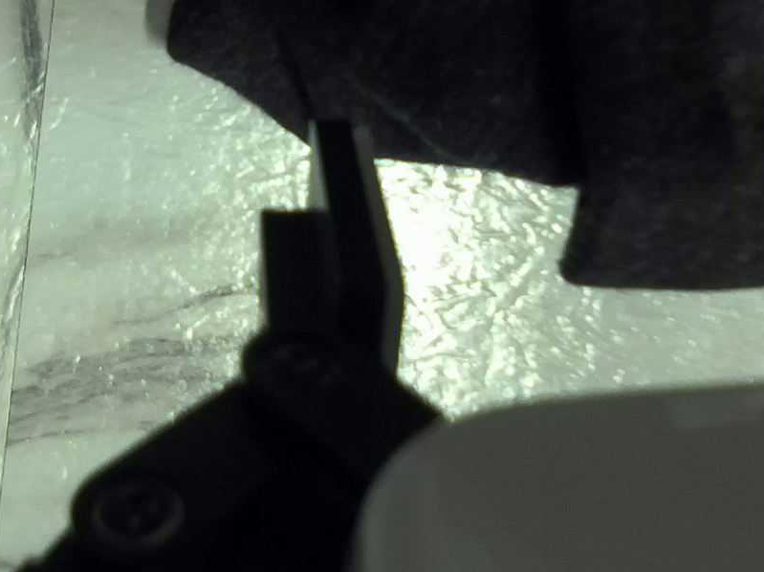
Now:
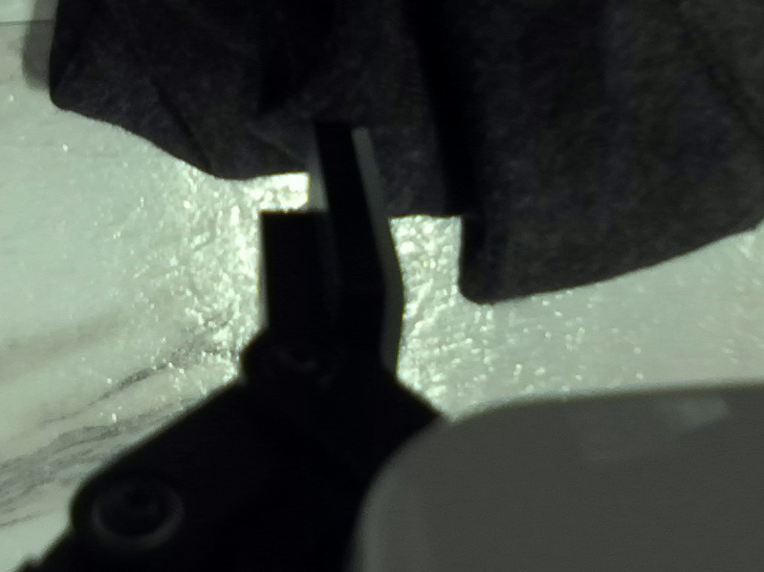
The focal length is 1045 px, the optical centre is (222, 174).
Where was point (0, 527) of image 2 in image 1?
[49, 436]
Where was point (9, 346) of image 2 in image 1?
[97, 224]
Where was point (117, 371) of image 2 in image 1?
[201, 281]
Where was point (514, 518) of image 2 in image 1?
on the gripper
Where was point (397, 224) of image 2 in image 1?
[515, 178]
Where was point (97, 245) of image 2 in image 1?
[205, 131]
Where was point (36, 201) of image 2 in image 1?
[153, 67]
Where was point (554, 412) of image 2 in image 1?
on the gripper
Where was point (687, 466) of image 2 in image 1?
on the gripper
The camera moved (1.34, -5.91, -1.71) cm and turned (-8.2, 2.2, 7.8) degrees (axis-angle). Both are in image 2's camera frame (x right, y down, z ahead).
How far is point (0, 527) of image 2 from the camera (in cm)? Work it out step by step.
Same point in image 1: (49, 436)
Lens distortion: small
Corrected for the turn = (49, 436) rotated by (8.2, -2.2, -7.8) degrees = (39, 306)
Parallax in y = 306 - 527 = -221 px
Pixels from centre = 306 - 174 = 132 px
Depth = (focal length * move down - pixels from centre * move ahead) / parallax = (1045 * (-5.91) - 132 * (-1.71)) / (-221) = (-6175.95 - (-225.72)) / (-221) = -5950.23 / (-221) = 26.9 cm
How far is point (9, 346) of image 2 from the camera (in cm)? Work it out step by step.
Same point in image 1: (97, 224)
Lens distortion: small
Corrected for the turn = (97, 224) rotated by (8.2, -2.2, -7.8) degrees = (54, 94)
Parallax in y = 94 - 346 = -252 px
Pixels from centre = 94 - 174 = -80 px
Depth = (focal length * move down - pixels from centre * move ahead) / parallax = (1045 * (-5.91) - (-80) * (-1.71)) / (-252) = (-6175.95 - 136.8) / (-252) = -6312.75 / (-252) = 25.1 cm
